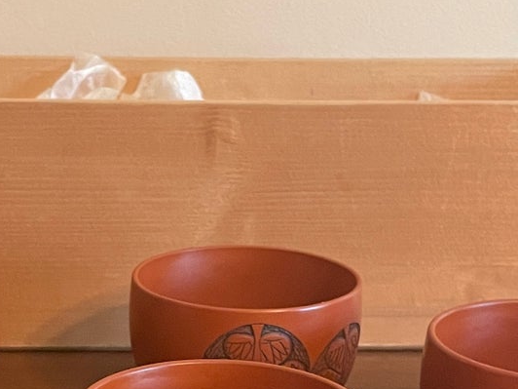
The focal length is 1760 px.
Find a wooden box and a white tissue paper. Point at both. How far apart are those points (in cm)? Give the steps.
Wooden box: at (205, 180), depth ≈ 63.5 cm
White tissue paper: at (112, 83), depth ≈ 72.6 cm
Offset across the image ≈ 6.3 cm
Depth offset = 72.6 - 63.5 = 9.1 cm
Distance = √(offset across the image² + depth offset²) = √(6.3² + 9.1²) = 11.1 cm
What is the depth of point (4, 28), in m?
0.773
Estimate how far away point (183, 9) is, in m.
0.776
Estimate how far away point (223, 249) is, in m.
0.623
